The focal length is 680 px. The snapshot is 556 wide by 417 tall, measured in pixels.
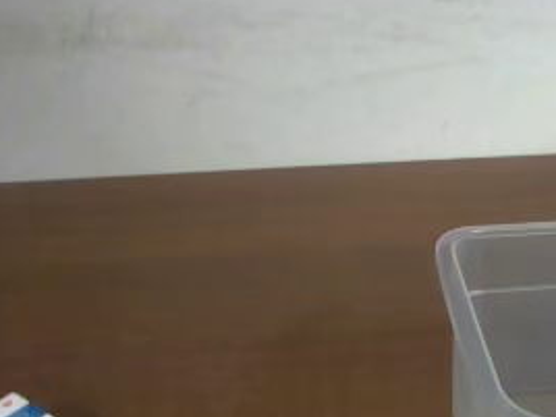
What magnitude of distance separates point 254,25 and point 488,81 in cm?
20.9

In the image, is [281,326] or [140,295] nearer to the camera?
[281,326]

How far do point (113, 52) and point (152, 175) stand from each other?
0.110 m

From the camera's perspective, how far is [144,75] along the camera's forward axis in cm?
59.9

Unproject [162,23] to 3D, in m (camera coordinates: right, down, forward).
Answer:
(-0.090, -0.149, 0.582)

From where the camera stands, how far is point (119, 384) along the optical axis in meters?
0.382

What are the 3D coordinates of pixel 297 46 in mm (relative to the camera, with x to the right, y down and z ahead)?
(19, -136, 585)

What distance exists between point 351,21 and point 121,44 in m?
0.190

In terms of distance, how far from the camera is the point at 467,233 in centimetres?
29.4

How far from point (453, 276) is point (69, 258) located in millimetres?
326

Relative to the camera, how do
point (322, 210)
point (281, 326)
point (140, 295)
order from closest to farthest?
point (281, 326), point (140, 295), point (322, 210)

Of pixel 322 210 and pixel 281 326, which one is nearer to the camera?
pixel 281 326

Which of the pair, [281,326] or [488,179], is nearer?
[281,326]

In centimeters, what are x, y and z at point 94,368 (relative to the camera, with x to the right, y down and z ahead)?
(-10.1, 9.0, 39.6)

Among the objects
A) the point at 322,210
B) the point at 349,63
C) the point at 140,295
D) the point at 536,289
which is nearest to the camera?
the point at 536,289

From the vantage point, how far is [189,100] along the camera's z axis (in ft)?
1.993

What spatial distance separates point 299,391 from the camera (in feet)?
1.181

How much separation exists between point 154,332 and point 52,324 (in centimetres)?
6.7

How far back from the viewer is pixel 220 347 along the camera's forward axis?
401 millimetres

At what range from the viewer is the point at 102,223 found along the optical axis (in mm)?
558

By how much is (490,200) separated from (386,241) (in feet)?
0.360

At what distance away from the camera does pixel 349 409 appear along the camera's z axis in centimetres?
34.2

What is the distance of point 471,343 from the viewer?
0.763ft
